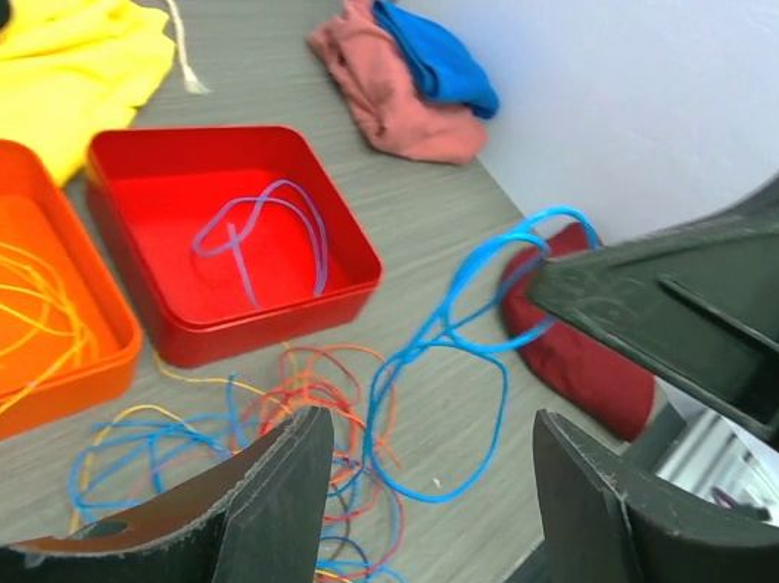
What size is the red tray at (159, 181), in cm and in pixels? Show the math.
Real size ≈ 19.2 cm
Edges: (114, 259), (339, 194)
Size in the image = √((339 - 114)² + (259 - 194)²) = 234 px
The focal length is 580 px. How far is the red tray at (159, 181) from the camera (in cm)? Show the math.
Depth = focal length × real size / size in the image = 580 × 19.2 / 234 = 47.6 cm
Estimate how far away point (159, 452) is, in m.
0.390
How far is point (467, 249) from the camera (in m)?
0.658
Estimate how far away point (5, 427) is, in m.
0.339
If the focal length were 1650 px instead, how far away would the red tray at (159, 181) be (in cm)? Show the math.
Depth = focal length × real size / size in the image = 1650 × 19.2 / 234 = 135.4 cm
